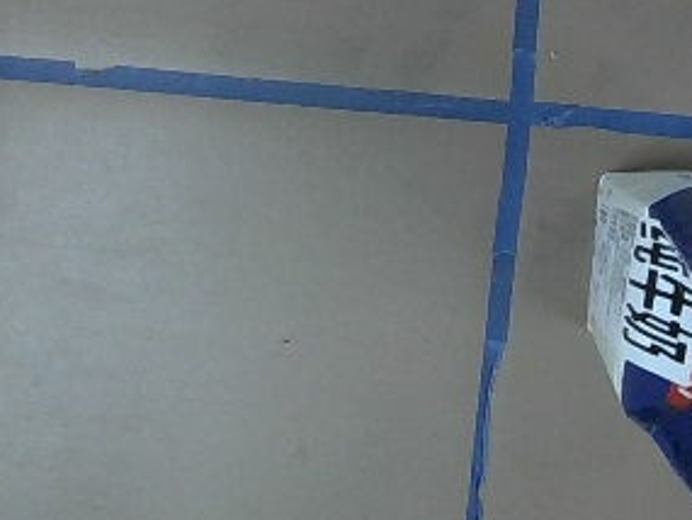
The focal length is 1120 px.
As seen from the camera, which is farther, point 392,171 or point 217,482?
point 217,482

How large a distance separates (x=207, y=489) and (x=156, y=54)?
196 mm

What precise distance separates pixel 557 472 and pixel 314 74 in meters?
0.210

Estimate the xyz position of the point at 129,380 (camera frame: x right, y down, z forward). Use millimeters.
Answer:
(-94, 53, 522)

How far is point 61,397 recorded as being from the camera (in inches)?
20.74

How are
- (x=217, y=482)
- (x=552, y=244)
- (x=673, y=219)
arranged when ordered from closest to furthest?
1. (x=673, y=219)
2. (x=552, y=244)
3. (x=217, y=482)

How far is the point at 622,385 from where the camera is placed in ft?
1.270

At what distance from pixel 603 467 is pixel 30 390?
0.849ft

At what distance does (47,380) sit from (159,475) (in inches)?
2.56

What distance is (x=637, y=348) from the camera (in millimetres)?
377

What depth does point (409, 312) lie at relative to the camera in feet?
1.647

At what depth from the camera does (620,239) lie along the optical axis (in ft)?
1.391

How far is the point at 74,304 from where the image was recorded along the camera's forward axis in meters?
0.518

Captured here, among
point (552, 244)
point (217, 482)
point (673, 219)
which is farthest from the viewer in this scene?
point (217, 482)

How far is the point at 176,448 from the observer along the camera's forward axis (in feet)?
1.726

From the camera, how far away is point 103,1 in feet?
1.604

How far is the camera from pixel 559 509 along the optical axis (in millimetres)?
513

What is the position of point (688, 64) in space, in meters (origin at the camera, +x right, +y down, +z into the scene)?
(0.147, -0.084, 0.467)

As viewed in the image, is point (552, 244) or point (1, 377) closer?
point (552, 244)

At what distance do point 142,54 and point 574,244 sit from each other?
0.203 metres

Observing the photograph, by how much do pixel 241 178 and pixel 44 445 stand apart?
0.496ft

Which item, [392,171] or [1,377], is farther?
[1,377]

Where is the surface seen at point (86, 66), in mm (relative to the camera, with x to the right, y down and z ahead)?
(-110, -83, 495)
